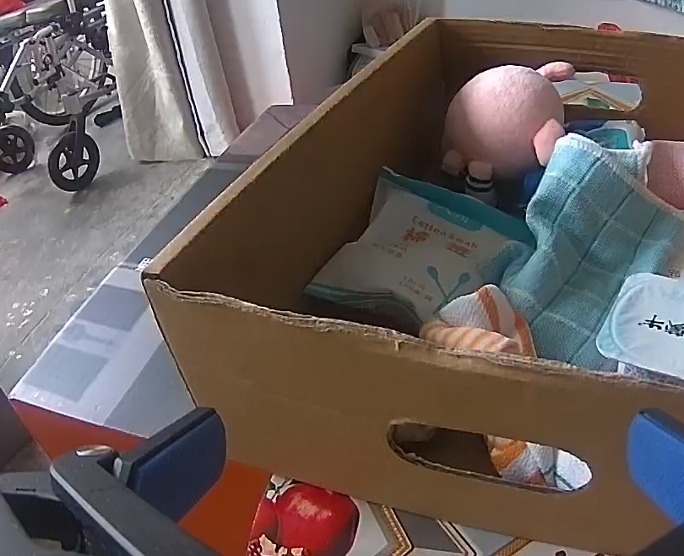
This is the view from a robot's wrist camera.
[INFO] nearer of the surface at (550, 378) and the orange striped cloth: surface at (550, 378)
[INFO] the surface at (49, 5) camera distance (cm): 163
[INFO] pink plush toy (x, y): (502, 116)
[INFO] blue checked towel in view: True
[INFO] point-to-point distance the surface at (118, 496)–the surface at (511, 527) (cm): 22
